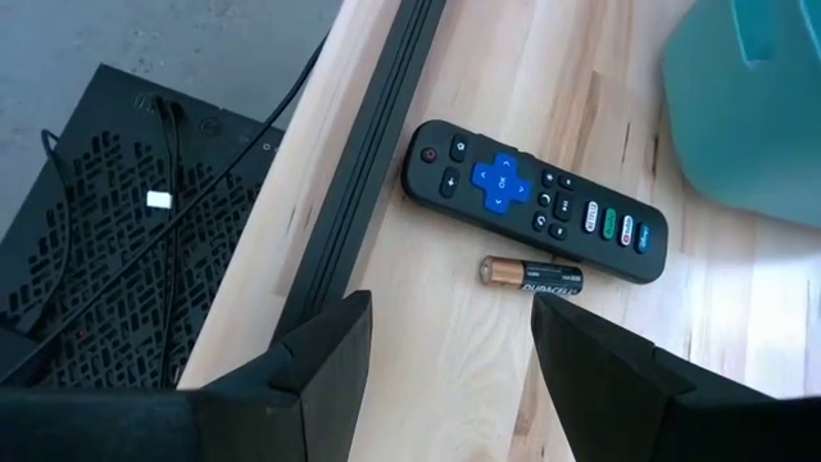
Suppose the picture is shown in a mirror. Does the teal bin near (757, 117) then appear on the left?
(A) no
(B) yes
B
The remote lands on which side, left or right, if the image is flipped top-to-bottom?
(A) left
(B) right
B
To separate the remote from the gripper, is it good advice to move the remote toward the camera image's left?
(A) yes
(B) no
B
